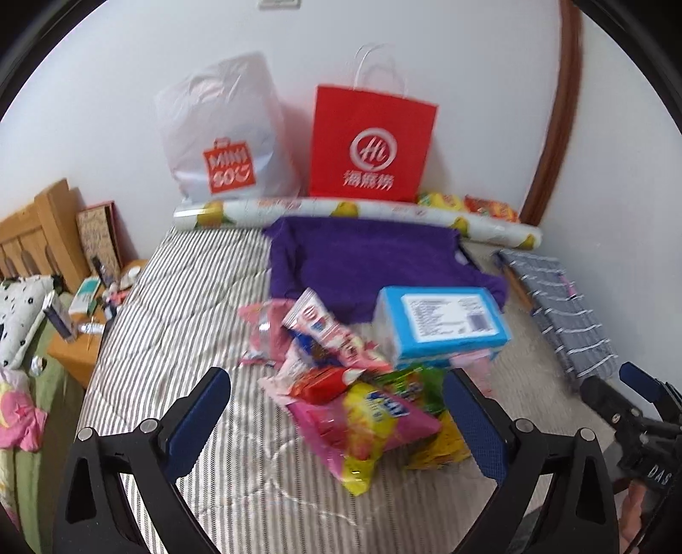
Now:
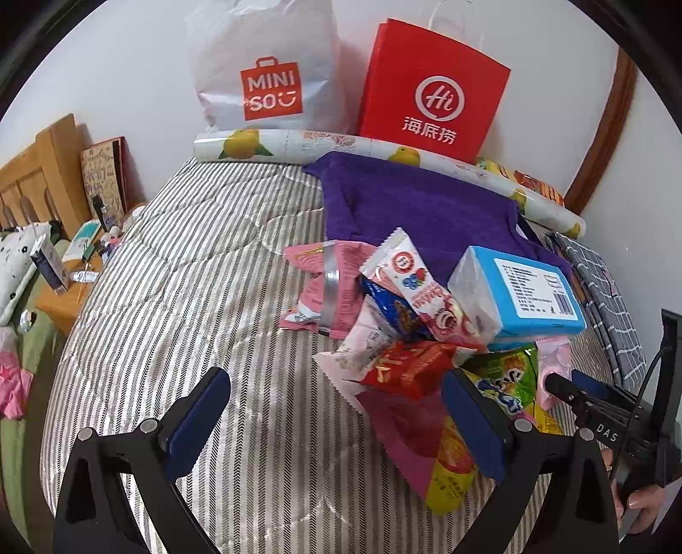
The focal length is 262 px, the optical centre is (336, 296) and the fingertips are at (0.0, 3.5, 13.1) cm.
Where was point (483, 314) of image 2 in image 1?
[391, 341]
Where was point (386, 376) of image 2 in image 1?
[297, 390]
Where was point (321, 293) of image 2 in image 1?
[260, 339]
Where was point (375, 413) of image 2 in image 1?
[299, 417]
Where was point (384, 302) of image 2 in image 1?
[304, 341]
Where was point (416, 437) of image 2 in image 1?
[326, 434]
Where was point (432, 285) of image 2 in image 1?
[333, 327]
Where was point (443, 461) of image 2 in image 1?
[350, 451]
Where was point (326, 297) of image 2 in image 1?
[263, 341]
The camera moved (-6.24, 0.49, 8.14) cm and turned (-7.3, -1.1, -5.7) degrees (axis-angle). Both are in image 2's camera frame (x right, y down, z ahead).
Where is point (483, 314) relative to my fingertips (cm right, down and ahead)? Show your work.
Match in image 1: (391, 341)
Lens distortion: too large to triangulate
Depth by eye ~ 19.3 cm
Right of the camera ~ 12.2 cm
Down from the camera ~ 1.5 cm
Offset = (right, down, depth) - fingertips = (12.2, 1.5, 19.3) - (0.0, 3.5, 13.1) = (12.2, -2.0, 6.2) cm
If I closed now, would that point be between the fingertips? no
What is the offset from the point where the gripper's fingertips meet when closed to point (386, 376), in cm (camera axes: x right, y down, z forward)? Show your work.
Match in image 1: (297, 390)
Lens distortion: small
With the camera's turn undone = (297, 390) rotated by (7.3, 1.1, 5.7) degrees = (296, 350)
Shift in x = 296 - 386 = -90 px
Pixels from centre = 296 - 336 = -40 px
Depth = (focal length * move right - pixels from centre * move ahead) / shift = (262 * (-6.24) - (-40) * 8.14) / (-90) = (-1634.88 - (-325.6)) / (-90) = -1309.28 / (-90) = 14.5 cm
Right of the camera ~ 2.9 cm
Down from the camera ~ 4.6 cm
Offset = (right, down, depth) - fingertips = (2.9, 4.6, 14.5) - (0.0, 3.5, 13.1) = (2.9, 1.1, 1.4) cm
If I closed now, would that point be between the fingertips? maybe
